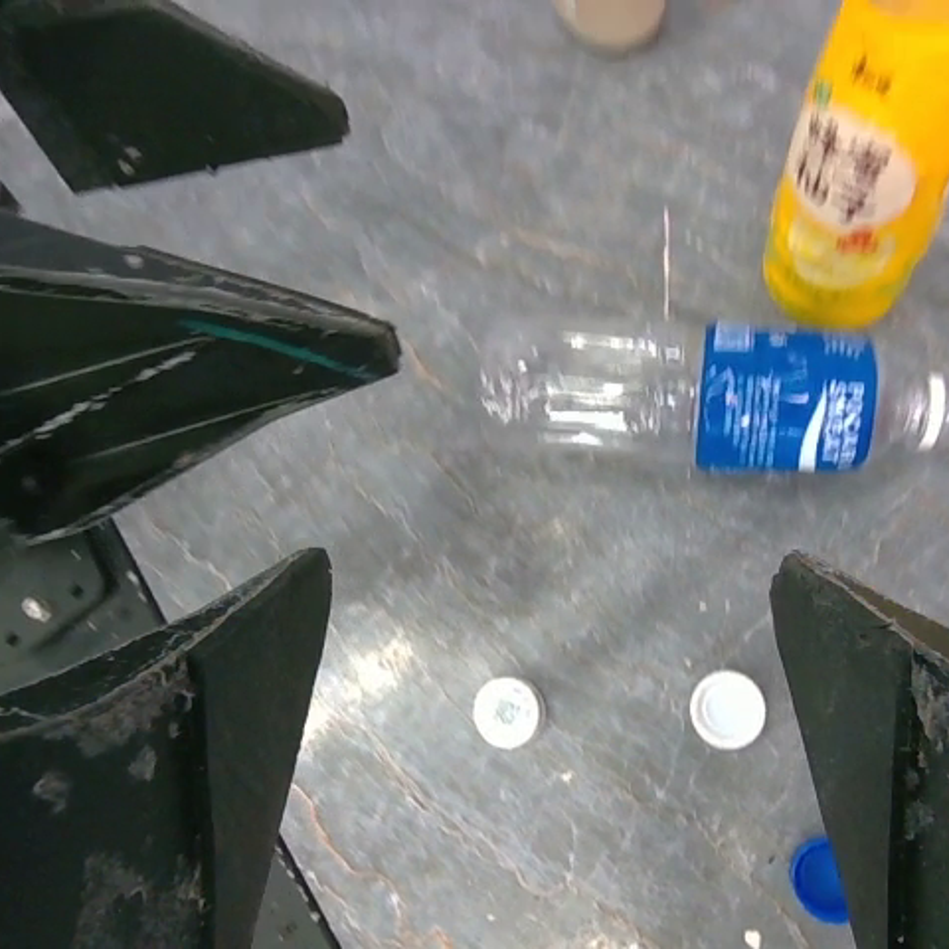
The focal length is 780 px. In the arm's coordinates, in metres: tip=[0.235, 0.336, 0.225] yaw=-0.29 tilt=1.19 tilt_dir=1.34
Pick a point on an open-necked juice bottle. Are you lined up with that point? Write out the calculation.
Open-necked juice bottle: at (908, 70)
Where the gripper would land if it went straight down: (627, 651)
Error right in the image ~ 0.100 m
Error up in the image ~ 0.153 m
Image right, in the arm's axes = (cos(yaw), sin(yaw)) = (cos(-0.29), sin(-0.29)) = (0.958, -0.286)
Image up, in the arm's axes = (-sin(yaw), cos(yaw)) = (0.286, 0.958)
Move = error right * image right + error up * image up = 0.100 * (0.958, -0.286) + 0.153 * (0.286, 0.958) = (0.140, 0.118) m
Target = tip + move = (0.235, 0.336) + (0.140, 0.118) = (0.375, 0.454) m
Distance to move = sqrt(0.140**2 + 0.118**2) = 0.183 m
Lined up (within 0.02 m)? 0.183 >= 0.02, so no
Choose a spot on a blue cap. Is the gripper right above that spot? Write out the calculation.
Blue cap: at (815, 878)
Where the gripper would land if it went straight down: (627, 651)
Error right in the image ~ 0.074 m
Error up in the image ~ -0.093 m
Image right, in the arm's axes = (cos(yaw), sin(yaw)) = (cos(-0.29), sin(-0.29)) = (0.958, -0.286)
Image up, in the arm's axes = (-sin(yaw), cos(yaw)) = (0.286, 0.958)
Move = error right * image right + error up * image up = 0.074 * (0.958, -0.286) + (-0.093) * (0.286, 0.958) = (0.044, -0.110) m
Target = tip + move = (0.235, 0.336) + (0.044, -0.110) = (0.279, 0.226) m
Distance to move = sqrt(0.044**2 + (-0.110)**2) = 0.118 m
Lined up (within 0.02 m)? 0.118 >= 0.02, so no
